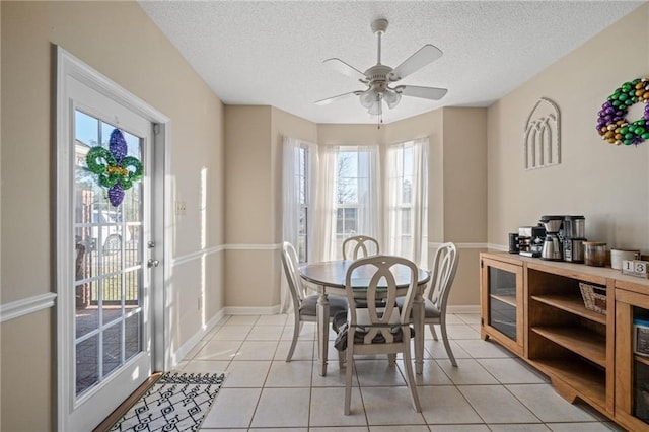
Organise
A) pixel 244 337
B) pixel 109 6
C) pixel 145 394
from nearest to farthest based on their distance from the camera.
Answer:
pixel 109 6
pixel 145 394
pixel 244 337

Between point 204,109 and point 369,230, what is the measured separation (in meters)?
2.59

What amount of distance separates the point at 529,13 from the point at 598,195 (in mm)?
1456

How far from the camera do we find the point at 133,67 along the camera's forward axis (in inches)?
77.9

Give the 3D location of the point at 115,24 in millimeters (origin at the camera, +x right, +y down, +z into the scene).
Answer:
(-1247, -1138, 1796)

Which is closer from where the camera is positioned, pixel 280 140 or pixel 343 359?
pixel 343 359

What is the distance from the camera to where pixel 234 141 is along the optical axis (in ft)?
12.6

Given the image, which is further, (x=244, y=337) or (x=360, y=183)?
(x=360, y=183)

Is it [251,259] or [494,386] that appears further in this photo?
[251,259]

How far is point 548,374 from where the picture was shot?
221cm

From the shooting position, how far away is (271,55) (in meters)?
2.61

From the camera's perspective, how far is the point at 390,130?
4.42m

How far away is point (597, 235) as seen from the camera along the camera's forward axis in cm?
235

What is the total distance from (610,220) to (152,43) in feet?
11.9

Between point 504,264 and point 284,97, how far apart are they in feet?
9.49

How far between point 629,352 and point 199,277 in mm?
3252

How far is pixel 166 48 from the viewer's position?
239cm

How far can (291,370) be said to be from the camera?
8.04ft

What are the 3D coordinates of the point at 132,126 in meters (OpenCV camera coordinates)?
(-1.34, -0.62, 2.10)

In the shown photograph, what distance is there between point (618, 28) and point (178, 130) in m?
3.48

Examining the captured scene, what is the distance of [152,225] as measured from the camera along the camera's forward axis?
238 cm

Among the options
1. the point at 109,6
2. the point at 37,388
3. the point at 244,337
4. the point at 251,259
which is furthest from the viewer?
the point at 251,259

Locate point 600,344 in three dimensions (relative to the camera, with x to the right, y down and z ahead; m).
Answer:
(1.88, 0.87, 2.06)
